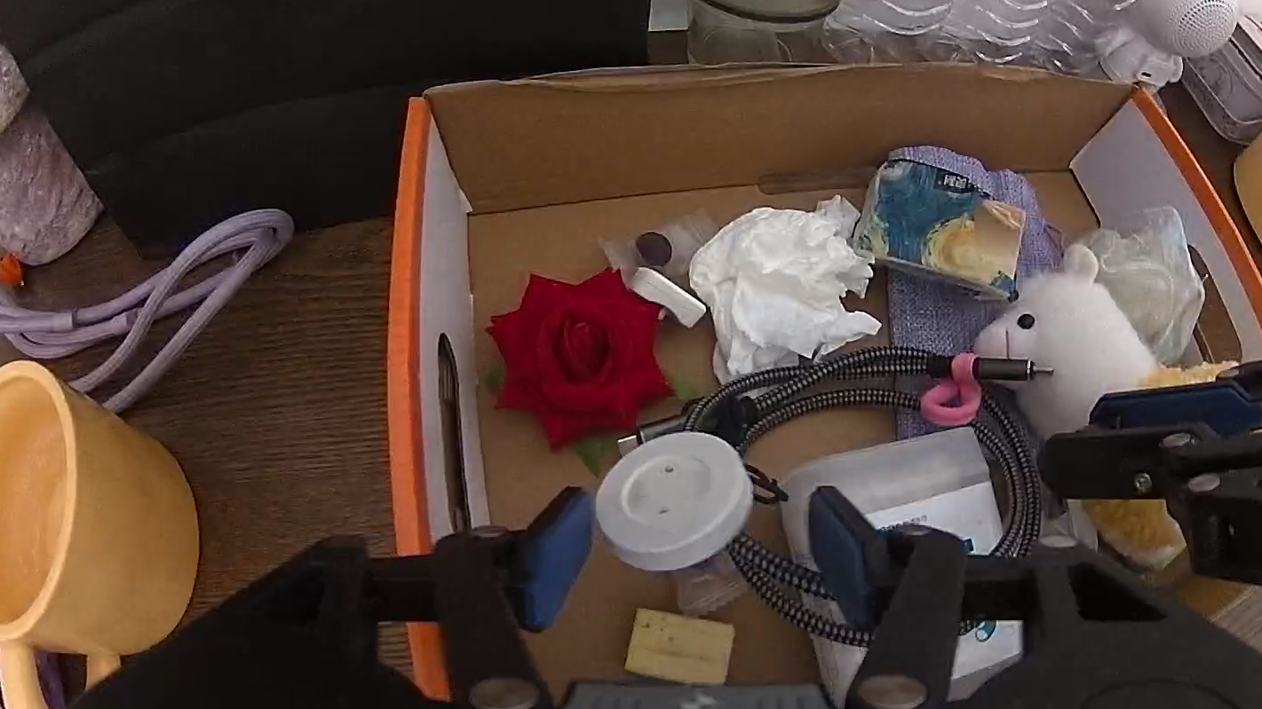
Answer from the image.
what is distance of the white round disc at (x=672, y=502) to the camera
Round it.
Roughly 15 cm
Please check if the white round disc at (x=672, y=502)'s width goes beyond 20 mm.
Yes
